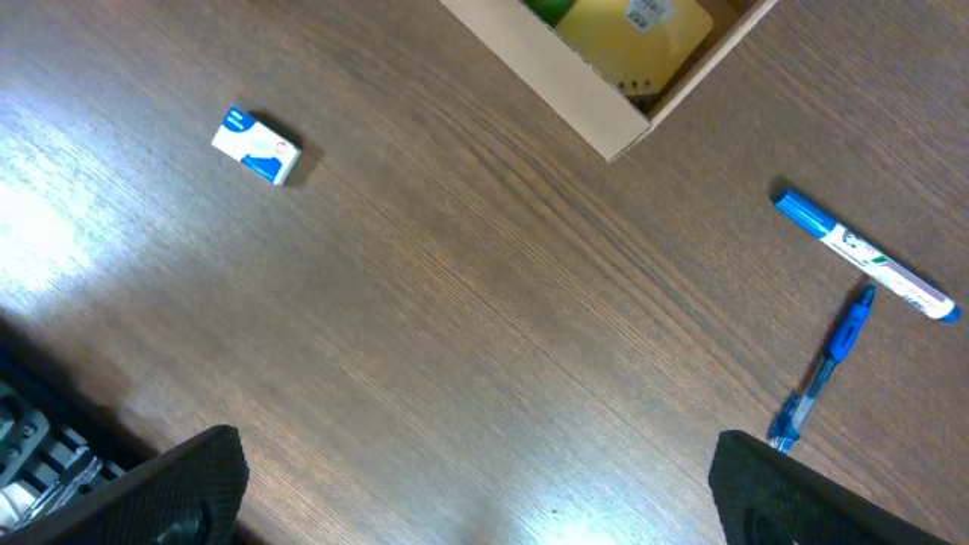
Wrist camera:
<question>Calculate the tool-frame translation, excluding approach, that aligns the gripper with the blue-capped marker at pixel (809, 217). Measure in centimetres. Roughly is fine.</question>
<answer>It's 21 cm right and 3 cm down.</answer>
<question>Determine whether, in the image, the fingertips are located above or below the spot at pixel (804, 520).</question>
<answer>The fingertips appear above the spot at pixel (804, 520) in the image.</answer>
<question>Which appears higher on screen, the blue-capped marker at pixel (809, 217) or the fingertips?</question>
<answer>The blue-capped marker at pixel (809, 217) is higher in the image.</answer>
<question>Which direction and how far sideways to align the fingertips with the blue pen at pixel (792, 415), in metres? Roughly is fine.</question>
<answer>0.21 m right, approximately.</answer>
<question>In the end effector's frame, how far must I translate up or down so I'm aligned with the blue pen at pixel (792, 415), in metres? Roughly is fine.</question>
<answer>It's 0.16 m down in the gripper's frame.</answer>
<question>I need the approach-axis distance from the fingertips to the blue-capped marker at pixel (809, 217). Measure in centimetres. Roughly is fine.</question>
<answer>23 cm more.</answer>
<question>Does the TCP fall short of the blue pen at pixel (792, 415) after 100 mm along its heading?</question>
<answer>yes</answer>
